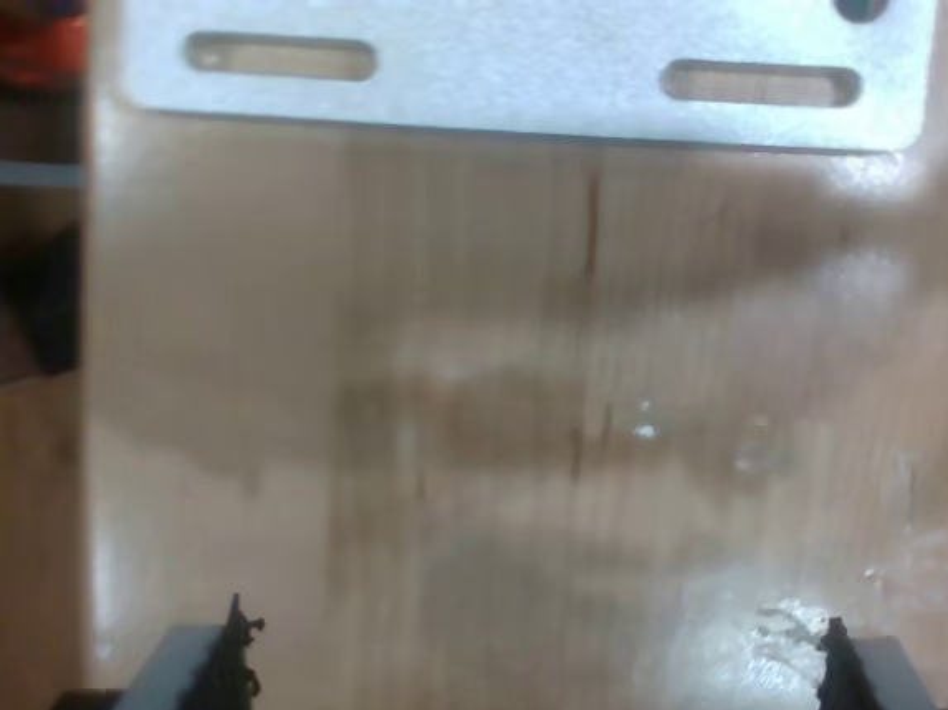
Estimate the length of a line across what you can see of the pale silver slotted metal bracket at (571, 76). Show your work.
Physical span ≈ 12.5 cm
Endpoints: (116, 76), (927, 76)
Span in the image = 927 - 116 = 811 px
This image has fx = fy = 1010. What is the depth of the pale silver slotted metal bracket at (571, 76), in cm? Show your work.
Depth = focal length · physical span / span in the image = 1010 · 12.5 / 811 = 15.6 cm
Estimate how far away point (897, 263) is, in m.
0.17
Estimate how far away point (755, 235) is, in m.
0.17
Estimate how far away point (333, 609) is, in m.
0.18
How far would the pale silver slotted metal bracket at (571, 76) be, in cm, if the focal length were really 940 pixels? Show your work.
Depth = focal length · physical span / span in the image = 940 · 12.5 / 811 = 14.5 cm
